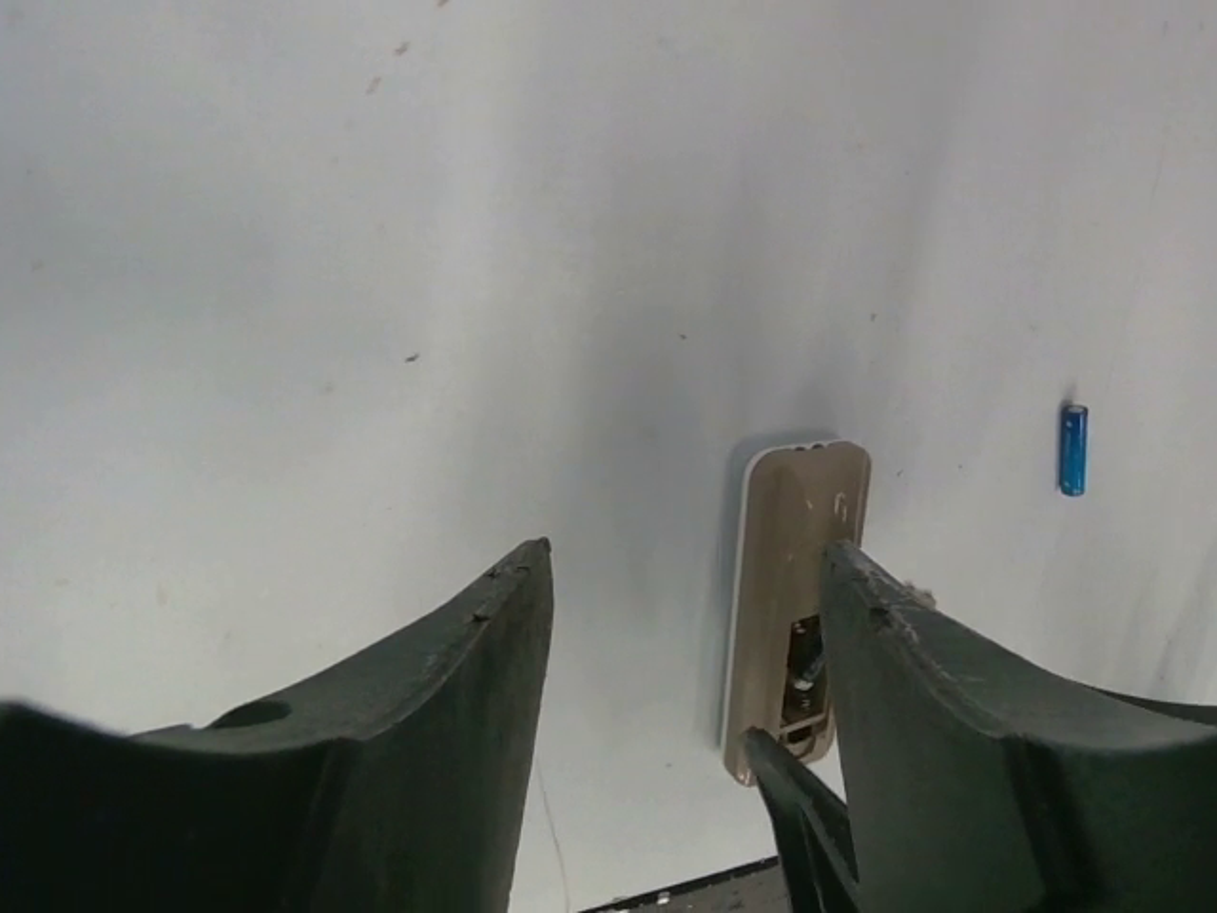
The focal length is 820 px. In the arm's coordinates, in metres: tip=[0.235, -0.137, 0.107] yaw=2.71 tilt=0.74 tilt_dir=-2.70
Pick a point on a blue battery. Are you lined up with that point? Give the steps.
Blue battery: pixel (1071, 417)
Where the gripper would land, going straight down: (507, 424)
Gap right in the image ≈ 0.255 m
Gap up in the image ≈ -0.035 m
Image right, in the arm's axes = (cos(yaw), sin(yaw)) = (cos(2.71), sin(2.71)) = (-0.908, 0.418)
Image up, in the arm's axes = (-sin(yaw), cos(yaw)) = (-0.418, -0.908)
Move = gap right × image right + gap up × image up = 0.255 × (-0.908, 0.418) + (-0.035) × (-0.418, -0.908) = (-0.217, 0.138) m
Goal = tip + move = (0.235, -0.137) + (-0.217, 0.138) = (0.018, 0.001) m
Length of the move = √((-0.217)² + 0.138²) = 0.257 m
Lined up (within 0.02 m)? 0.257 ≥ 0.02, so no
